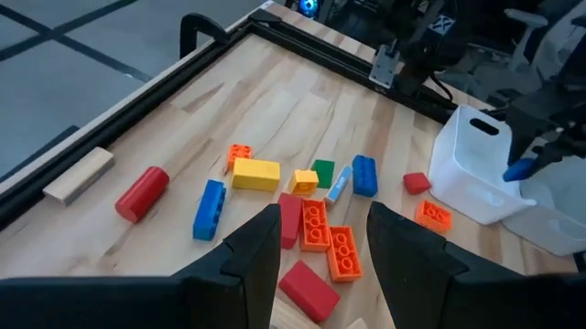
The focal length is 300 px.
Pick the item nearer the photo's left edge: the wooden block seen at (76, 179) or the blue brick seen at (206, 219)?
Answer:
the wooden block
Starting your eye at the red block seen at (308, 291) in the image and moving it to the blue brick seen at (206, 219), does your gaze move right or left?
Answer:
left
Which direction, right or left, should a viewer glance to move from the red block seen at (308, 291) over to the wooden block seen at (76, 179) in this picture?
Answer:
left
